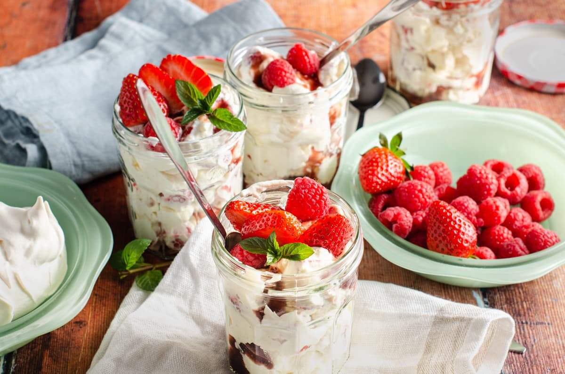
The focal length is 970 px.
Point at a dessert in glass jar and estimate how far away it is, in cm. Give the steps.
Pixel: (195, 141)
Endpoints: (165, 256), (189, 59)
Span in the image = √((189 − 165)² + (256 − 59)²) = 198 px
Physical span ≈ 12.6 cm
Depth = focal length × physical span / span in the image = 970 × 12.6 / 198 = 61.7 cm
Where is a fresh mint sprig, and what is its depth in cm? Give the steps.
Pixel: (276, 249)
Endpoints: (239, 243), (312, 253)
Span in the image = √((312 − 239)² + (253 − 243)²) = 74 px
Physical span ≈ 3.8 cm
Depth = focal length × physical span / span in the image = 970 × 3.8 / 74 = 49.8 cm
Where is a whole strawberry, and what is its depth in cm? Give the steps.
Pixel: (383, 166)
Endpoints: (368, 192), (401, 134)
Span in the image = √((401 − 368)² + (192 − 134)²) = 67 px
Physical span ≈ 4.5 cm
Depth = focal length × physical span / span in the image = 970 × 4.5 / 67 = 65.1 cm
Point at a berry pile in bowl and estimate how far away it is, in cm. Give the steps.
Pixel: (460, 204)
Endpoints: (359, 180), (558, 236)
Span in the image = √((558 − 359)² + (236 − 180)²) = 207 px
Physical span ≈ 13.7 cm
Depth = focal length × physical span / span in the image = 970 × 13.7 / 207 = 64.2 cm
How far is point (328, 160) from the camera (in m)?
0.69
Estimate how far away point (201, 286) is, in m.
0.61
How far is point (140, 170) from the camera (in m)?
0.62
